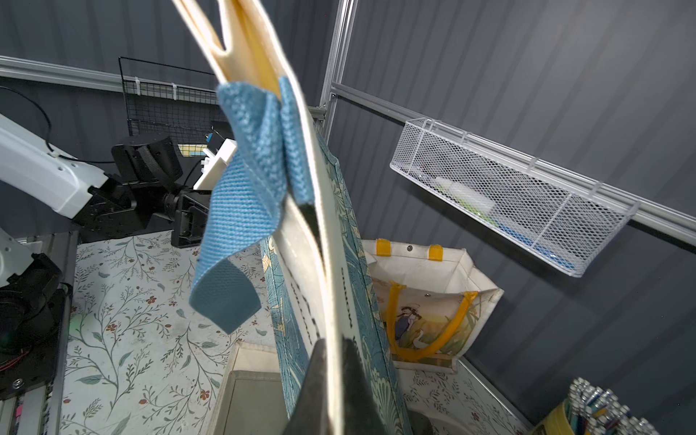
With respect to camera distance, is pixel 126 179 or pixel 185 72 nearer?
pixel 126 179

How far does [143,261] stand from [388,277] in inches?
24.49

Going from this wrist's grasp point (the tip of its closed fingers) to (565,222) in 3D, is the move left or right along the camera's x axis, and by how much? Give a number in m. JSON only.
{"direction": "right", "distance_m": 0.360}

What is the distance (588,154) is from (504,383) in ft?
1.639

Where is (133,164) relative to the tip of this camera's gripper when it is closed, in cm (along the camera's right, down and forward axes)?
(-26.3, -10.9, 21.8)

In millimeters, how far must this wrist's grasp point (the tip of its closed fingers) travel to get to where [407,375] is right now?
559

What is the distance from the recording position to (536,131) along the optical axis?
0.473m

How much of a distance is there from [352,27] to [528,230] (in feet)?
2.490

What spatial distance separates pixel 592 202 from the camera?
365 millimetres

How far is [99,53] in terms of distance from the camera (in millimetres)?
526

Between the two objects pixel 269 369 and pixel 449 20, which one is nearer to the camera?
pixel 269 369

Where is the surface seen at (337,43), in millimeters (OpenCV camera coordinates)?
(0, -537, 827)

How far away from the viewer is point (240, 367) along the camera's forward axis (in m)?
0.443

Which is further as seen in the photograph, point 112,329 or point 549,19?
point 112,329

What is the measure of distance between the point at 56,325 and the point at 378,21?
1.008 metres

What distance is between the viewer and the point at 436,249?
59.5 centimetres

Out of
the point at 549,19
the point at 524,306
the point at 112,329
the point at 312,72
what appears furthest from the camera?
the point at 312,72

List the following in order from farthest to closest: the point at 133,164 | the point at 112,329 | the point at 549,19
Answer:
1. the point at 112,329
2. the point at 549,19
3. the point at 133,164

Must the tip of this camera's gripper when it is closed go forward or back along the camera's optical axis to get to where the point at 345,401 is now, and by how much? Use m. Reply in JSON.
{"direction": "back", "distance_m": 0.034}

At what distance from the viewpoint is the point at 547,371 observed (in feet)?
1.687

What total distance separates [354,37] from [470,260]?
72.6 centimetres

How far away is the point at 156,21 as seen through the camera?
0.559 m

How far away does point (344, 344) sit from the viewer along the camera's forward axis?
0.072m

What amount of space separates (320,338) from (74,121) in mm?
783

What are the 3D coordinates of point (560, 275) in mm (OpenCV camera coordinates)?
(440, 115, 479)

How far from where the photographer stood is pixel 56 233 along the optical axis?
2.062 feet

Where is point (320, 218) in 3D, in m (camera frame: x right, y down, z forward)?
(-0.006, 0.002, 0.079)
